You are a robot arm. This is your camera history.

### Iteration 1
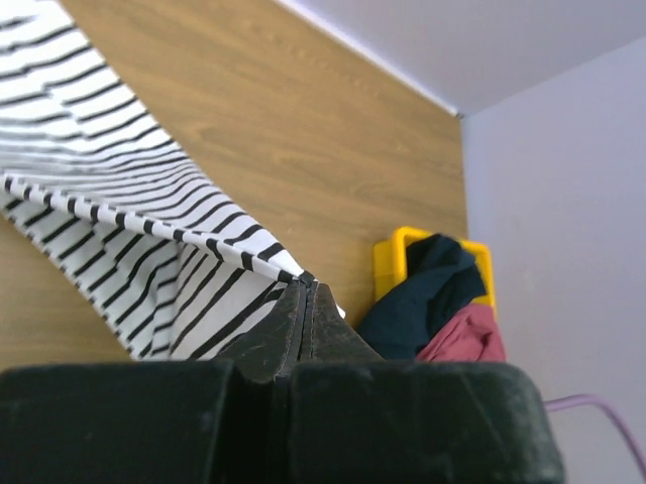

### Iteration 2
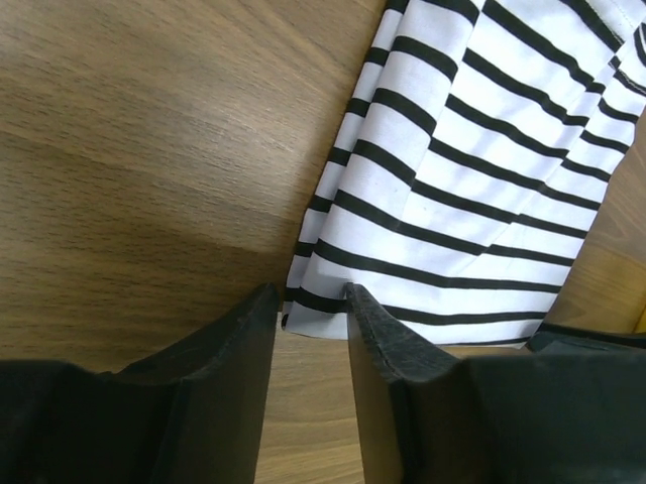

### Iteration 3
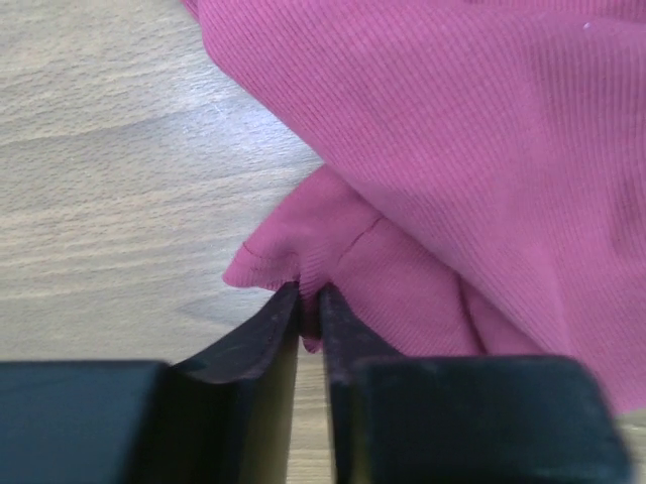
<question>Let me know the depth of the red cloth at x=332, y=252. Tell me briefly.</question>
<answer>14.0 centimeters, roughly.</answer>
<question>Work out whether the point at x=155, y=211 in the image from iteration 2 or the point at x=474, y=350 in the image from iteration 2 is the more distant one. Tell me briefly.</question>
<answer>The point at x=474, y=350 in the image from iteration 2, by depth.</answer>
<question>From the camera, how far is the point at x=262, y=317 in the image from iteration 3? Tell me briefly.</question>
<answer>About 10.5 centimeters from the camera.</answer>
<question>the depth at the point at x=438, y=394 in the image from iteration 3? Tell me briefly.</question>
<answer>About 3.2 centimeters from the camera.</answer>
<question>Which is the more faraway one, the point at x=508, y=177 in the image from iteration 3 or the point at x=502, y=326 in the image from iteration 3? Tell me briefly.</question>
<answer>the point at x=502, y=326 in the image from iteration 3</answer>
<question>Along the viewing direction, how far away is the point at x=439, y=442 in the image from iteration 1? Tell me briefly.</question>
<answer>Maybe 3.0 centimeters.</answer>
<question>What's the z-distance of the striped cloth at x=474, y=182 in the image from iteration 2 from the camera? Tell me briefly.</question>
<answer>Estimated at 17.5 centimeters.</answer>
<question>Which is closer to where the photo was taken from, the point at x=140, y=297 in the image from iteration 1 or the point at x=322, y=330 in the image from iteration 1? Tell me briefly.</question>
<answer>Looks like the point at x=322, y=330 in the image from iteration 1.</answer>
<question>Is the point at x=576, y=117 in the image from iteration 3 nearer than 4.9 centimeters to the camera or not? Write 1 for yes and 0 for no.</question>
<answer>0</answer>
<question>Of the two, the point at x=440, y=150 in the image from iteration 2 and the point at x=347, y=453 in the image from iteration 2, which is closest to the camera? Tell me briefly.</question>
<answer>The point at x=440, y=150 in the image from iteration 2 is closer.</answer>
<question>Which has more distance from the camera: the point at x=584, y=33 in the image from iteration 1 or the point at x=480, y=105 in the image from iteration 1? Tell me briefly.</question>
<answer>The point at x=480, y=105 in the image from iteration 1 is further away.</answer>
